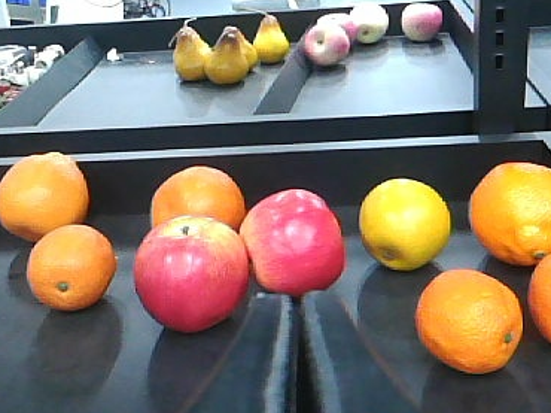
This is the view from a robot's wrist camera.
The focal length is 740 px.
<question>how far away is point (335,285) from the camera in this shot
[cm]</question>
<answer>67.6 centimeters</answer>
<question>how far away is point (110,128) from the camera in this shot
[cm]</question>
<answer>93.5 centimeters</answer>
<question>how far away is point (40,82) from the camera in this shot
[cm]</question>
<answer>130.2 centimeters</answer>
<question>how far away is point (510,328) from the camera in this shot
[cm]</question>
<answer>52.0 centimeters</answer>
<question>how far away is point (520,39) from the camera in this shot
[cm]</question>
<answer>77.0 centimeters</answer>
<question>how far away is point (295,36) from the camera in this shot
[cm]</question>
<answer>153.2 centimeters</answer>
